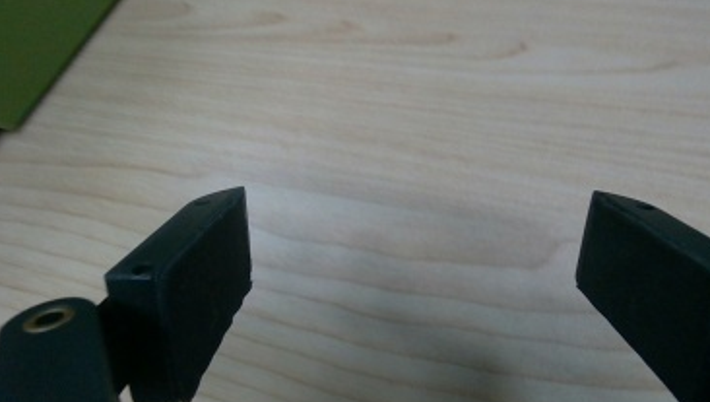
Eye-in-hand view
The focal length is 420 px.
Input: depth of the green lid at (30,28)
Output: 176 millimeters
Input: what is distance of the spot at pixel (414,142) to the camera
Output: 166 millimeters
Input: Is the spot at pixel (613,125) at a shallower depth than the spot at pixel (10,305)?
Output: no
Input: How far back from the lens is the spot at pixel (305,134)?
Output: 171 millimeters
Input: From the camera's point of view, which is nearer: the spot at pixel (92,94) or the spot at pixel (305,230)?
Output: the spot at pixel (305,230)
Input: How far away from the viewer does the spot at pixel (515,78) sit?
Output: 180 millimeters
